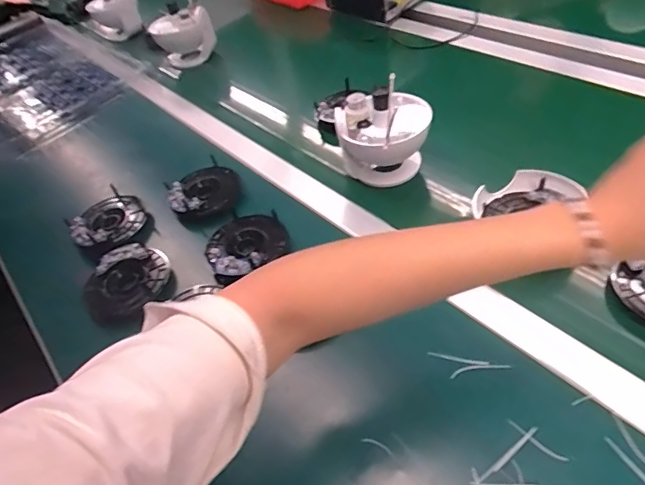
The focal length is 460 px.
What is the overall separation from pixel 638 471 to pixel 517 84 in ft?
3.33

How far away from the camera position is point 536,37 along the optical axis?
86.9cm

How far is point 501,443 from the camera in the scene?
0.38m

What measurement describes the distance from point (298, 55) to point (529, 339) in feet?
3.90

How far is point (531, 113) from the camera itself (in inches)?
47.55

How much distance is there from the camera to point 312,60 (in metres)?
1.43

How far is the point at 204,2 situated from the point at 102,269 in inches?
33.35

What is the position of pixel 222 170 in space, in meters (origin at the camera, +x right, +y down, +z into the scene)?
(-0.144, -0.104, 0.670)

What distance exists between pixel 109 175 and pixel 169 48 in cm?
44.0

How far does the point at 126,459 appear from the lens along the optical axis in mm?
209

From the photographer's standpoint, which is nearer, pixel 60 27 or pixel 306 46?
pixel 60 27

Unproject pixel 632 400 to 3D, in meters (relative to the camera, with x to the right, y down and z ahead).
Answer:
(0.276, 0.141, 0.414)

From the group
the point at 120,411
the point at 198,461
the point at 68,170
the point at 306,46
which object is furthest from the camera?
the point at 306,46

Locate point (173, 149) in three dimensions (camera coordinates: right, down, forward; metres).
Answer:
(-0.257, -0.161, 0.802)

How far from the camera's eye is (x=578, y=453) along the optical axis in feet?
1.20

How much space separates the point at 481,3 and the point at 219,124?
1.01 m

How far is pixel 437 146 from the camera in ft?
4.12

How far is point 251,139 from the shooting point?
1376mm

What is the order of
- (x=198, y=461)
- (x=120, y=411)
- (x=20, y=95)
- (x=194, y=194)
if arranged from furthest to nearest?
(x=20, y=95) → (x=194, y=194) → (x=198, y=461) → (x=120, y=411)

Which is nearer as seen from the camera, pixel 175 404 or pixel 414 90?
pixel 175 404

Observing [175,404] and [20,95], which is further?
[20,95]

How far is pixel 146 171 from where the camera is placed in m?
0.78

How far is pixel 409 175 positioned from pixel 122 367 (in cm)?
48.0
